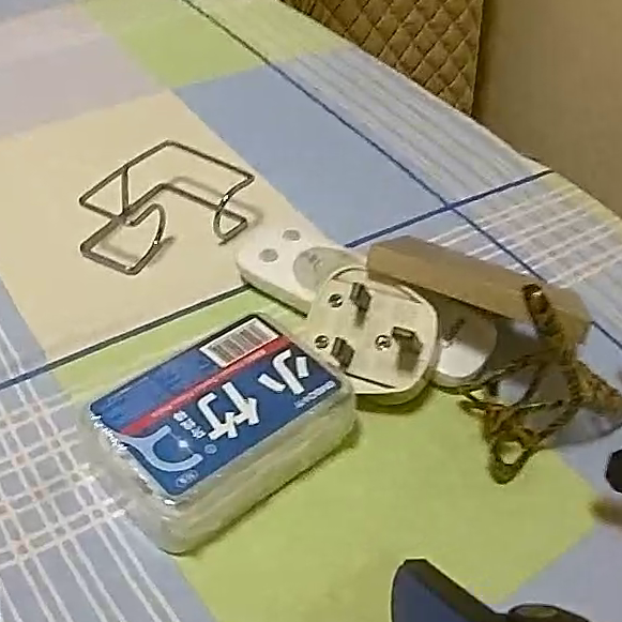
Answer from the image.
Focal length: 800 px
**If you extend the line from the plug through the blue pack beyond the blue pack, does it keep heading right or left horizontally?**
left

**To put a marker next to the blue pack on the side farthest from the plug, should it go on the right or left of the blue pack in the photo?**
left

